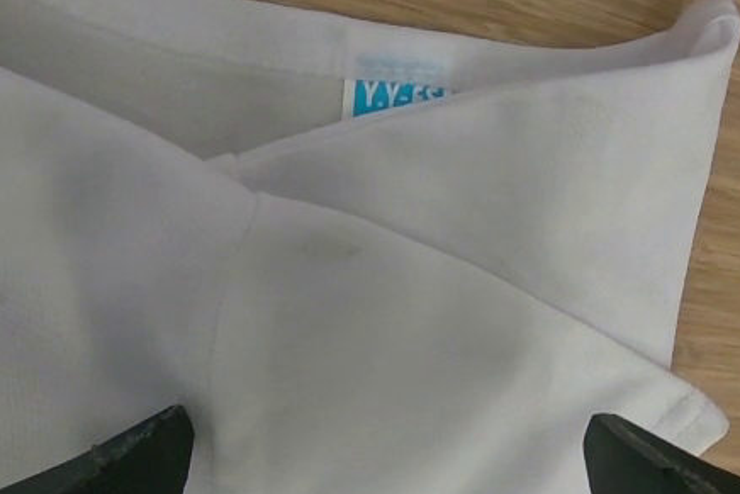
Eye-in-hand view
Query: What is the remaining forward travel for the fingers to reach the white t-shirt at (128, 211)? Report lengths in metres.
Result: Roughly 0.022 m.
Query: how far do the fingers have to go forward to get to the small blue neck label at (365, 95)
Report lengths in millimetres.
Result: The small blue neck label at (365, 95): 55 mm.
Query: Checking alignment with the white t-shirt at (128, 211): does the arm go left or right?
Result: The white t-shirt at (128, 211)? left.
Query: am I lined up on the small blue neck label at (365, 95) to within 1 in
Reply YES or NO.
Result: NO.
